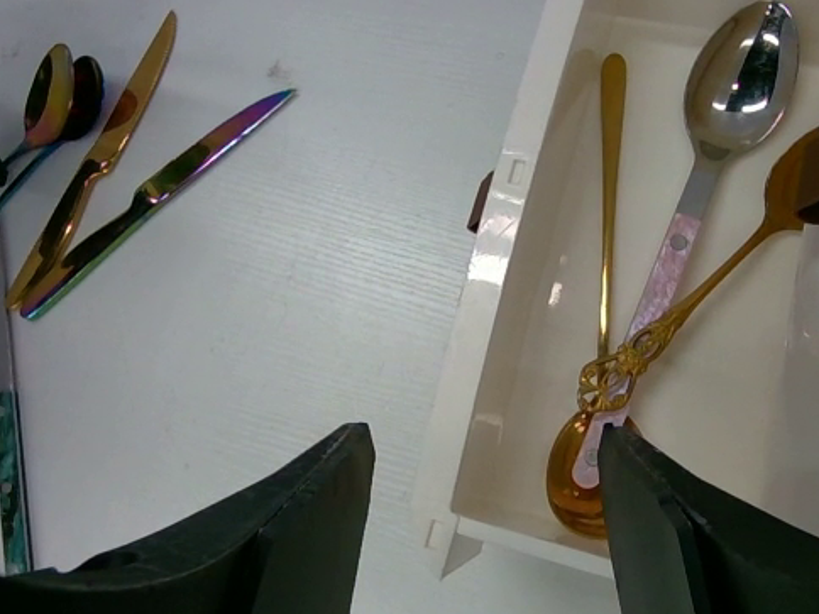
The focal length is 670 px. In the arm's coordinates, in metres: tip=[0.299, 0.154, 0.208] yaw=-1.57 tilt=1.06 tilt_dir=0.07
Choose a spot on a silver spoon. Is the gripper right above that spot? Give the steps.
Silver spoon: at (738, 78)
Going straight down, the gripper lands at: (522, 459)
Error right in the image ≈ 0.090 m
Error up in the image ≈ 0.149 m
Image right, in the arm's axes = (cos(yaw), sin(yaw)) = (cos(-1.57), sin(-1.57)) = (0.001, -1.000)
Image up, in the arm's axes = (-sin(yaw), cos(yaw)) = (1.000, 0.001)
Move = error right × image right + error up × image up = 0.090 × (0.001, -1.000) + 0.149 × (1.000, 0.001) = (0.149, -0.090) m
New position = tip + move = (0.299, 0.154) + (0.149, -0.090) = (0.448, 0.064) m
Length of the move = √(0.149² + (-0.090)²) = 0.174 m
Lined up (within 0.02 m)? 0.174 ≥ 0.02, so no
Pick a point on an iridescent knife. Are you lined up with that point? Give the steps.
Iridescent knife: at (183, 180)
Going straight down, the gripper lands at: (522, 459)
Error right in the image ≈ -0.215 m
Error up in the image ≈ 0.175 m
Image right, in the arm's axes = (cos(yaw), sin(yaw)) = (cos(-1.57), sin(-1.57)) = (0.001, -1.000)
Image up, in the arm's axes = (-sin(yaw), cos(yaw)) = (1.000, 0.001)
Move = error right × image right + error up × image up = -0.215 × (0.001, -1.000) + 0.175 × (1.000, 0.001) = (0.175, 0.215) m
New position = tip + move = (0.299, 0.154) + (0.175, 0.215) = (0.474, 0.369) m
Length of the move = √(0.175² + 0.215²) = 0.277 m
Lined up (within 0.02 m)? 0.277 ≥ 0.02, so no
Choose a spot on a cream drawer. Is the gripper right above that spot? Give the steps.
Cream drawer: at (513, 247)
Going straight down, the gripper lands at: (522, 459)
Error right in the image ≈ 0.002 m
Error up in the image ≈ 0.068 m
Image right, in the arm's axes = (cos(yaw), sin(yaw)) = (cos(-1.57), sin(-1.57)) = (0.001, -1.000)
Image up, in the arm's axes = (-sin(yaw), cos(yaw)) = (1.000, 0.001)
Move = error right × image right + error up × image up = 0.002 × (0.001, -1.000) + 0.068 × (1.000, 0.001) = (0.068, -0.002) m
New position = tip + move = (0.299, 0.154) + (0.068, -0.002) = (0.367, 0.152) m
Length of the move = √(0.068² + (-0.002)²) = 0.068 m
Lined up (within 0.02 m)? 0.068 ≥ 0.02, so no
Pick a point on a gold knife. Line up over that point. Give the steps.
Gold knife: at (107, 146)
Going straight down, the gripper lands at: (522, 459)
Error right in the image ≈ -0.269 m
Error up in the image ≈ 0.201 m
Image right, in the arm's axes = (cos(yaw), sin(yaw)) = (cos(-1.57), sin(-1.57)) = (0.001, -1.000)
Image up, in the arm's axes = (-sin(yaw), cos(yaw)) = (1.000, 0.001)
Move = error right × image right + error up × image up = -0.269 × (0.001, -1.000) + 0.201 × (1.000, 0.001) = (0.201, 0.269) m
New position = tip + move = (0.299, 0.154) + (0.201, 0.269) = (0.500, 0.423) m
Length of the move = √(0.201² + 0.269²) = 0.336 m
Lined up already (within 0.02 m)? 0.336 ≥ 0.02, so no
